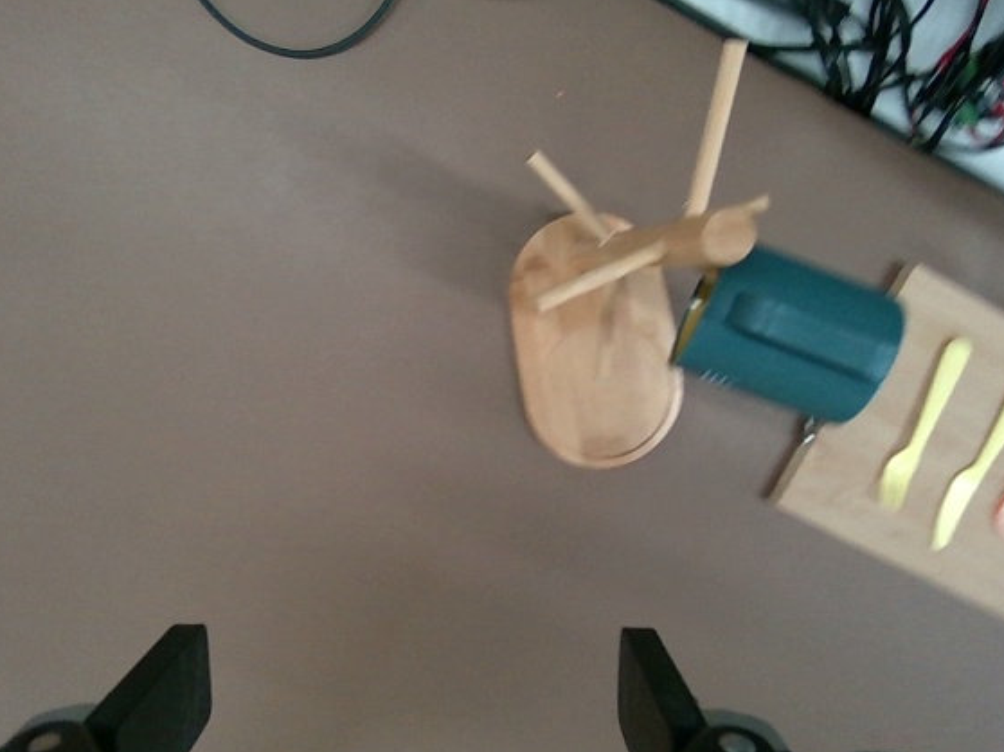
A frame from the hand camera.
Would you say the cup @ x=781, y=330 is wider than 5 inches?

no

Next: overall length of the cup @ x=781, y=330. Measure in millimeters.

102 millimeters

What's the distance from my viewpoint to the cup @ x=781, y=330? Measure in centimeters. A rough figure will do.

35 centimeters

